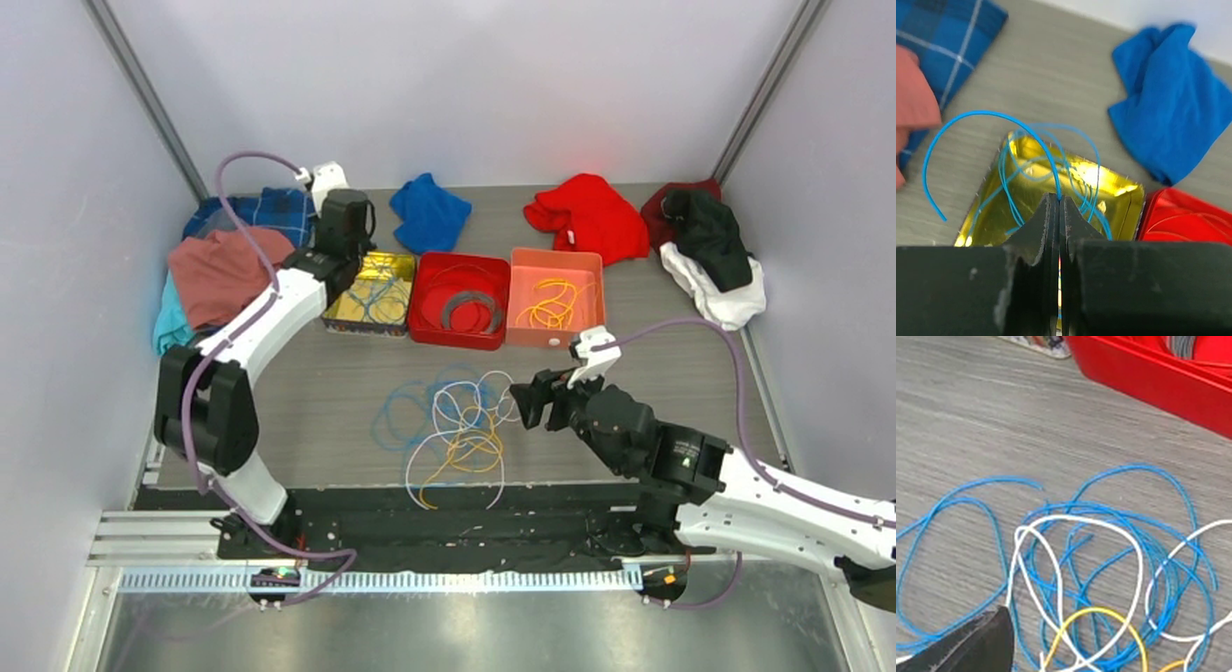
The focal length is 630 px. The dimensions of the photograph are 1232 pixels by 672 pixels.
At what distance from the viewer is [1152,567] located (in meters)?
0.355

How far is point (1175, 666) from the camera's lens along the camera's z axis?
0.328m

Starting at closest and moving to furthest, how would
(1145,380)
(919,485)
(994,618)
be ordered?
1. (994,618)
2. (1145,380)
3. (919,485)

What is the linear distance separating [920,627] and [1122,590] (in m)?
0.131

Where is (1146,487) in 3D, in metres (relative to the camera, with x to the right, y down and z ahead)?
(0.051, -0.010, 0.386)

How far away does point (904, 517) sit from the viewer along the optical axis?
17.47 inches

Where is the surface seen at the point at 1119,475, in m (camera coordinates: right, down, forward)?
(0.035, -0.017, 0.397)

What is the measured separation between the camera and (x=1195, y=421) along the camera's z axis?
0.391 metres

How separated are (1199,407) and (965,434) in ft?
0.564

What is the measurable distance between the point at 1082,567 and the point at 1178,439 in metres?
0.101

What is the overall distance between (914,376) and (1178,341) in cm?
20.7

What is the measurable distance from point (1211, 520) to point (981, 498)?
0.512 ft

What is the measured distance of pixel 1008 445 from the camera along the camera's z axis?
44.0 cm

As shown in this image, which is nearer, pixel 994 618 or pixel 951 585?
pixel 994 618

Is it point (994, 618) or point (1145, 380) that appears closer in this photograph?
point (994, 618)

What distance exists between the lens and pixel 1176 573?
1.155ft

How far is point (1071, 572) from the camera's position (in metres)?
0.377

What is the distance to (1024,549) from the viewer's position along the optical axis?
15.67 inches

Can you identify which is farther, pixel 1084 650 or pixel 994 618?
pixel 1084 650

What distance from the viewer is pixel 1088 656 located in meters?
0.347

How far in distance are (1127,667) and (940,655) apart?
0.777 ft

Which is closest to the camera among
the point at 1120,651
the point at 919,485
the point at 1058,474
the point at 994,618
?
the point at 994,618

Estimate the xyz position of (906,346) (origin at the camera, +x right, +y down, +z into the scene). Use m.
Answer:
(-0.121, -0.122, 0.522)
